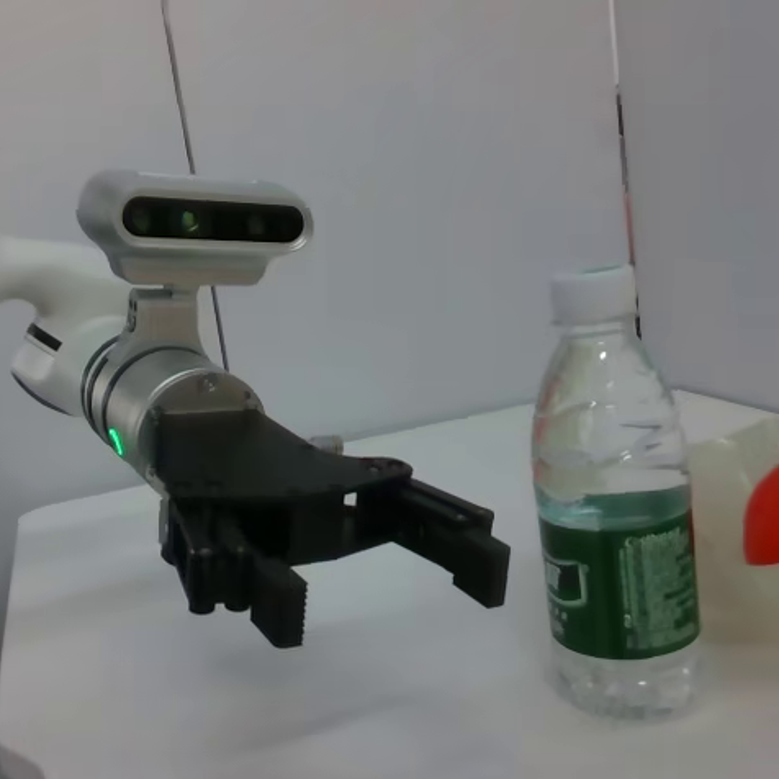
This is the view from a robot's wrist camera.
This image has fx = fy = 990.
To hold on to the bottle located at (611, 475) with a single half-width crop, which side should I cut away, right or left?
left

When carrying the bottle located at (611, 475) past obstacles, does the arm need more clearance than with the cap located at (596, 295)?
yes

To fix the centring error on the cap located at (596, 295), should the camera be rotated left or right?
right

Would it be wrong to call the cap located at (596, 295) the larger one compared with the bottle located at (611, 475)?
yes

